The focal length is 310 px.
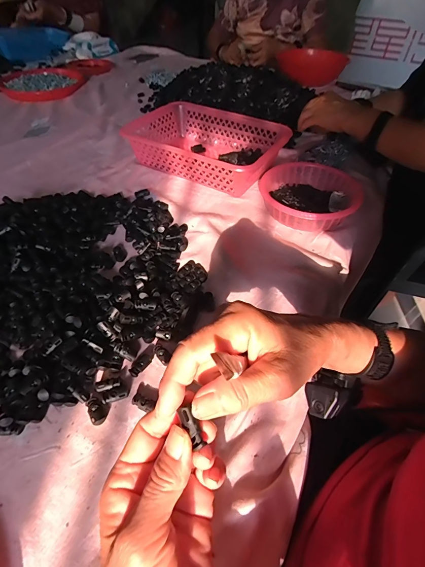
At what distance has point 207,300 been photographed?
1.367 ft

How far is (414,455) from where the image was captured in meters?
0.241

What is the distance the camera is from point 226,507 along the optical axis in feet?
0.845

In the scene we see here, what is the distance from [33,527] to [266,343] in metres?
0.255

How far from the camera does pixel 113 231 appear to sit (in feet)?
1.670

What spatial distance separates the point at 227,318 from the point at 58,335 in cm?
23.5

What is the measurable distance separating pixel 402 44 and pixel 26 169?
1900 millimetres

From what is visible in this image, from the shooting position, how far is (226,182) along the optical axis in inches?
22.04

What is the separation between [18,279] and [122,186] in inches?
10.94

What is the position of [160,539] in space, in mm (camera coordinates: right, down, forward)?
(-28, 135, 162)

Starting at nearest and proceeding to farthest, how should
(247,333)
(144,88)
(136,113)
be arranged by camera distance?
1. (247,333)
2. (136,113)
3. (144,88)

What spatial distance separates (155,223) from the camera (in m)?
0.511

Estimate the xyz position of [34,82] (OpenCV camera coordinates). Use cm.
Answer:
(-53.0, -60.0, 91.3)

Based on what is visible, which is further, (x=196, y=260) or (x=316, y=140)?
(x=316, y=140)

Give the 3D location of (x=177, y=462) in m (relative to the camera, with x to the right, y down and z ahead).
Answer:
(-0.021, 0.106, 0.181)

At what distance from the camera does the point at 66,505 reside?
0.882ft

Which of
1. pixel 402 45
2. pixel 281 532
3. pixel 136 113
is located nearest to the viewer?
pixel 281 532

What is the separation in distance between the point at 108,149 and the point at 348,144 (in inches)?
21.08

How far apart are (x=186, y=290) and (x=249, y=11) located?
1273mm

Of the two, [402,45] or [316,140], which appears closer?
[316,140]

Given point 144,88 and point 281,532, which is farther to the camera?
point 144,88

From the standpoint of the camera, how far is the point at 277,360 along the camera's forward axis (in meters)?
0.203

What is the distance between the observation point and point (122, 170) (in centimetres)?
63.6
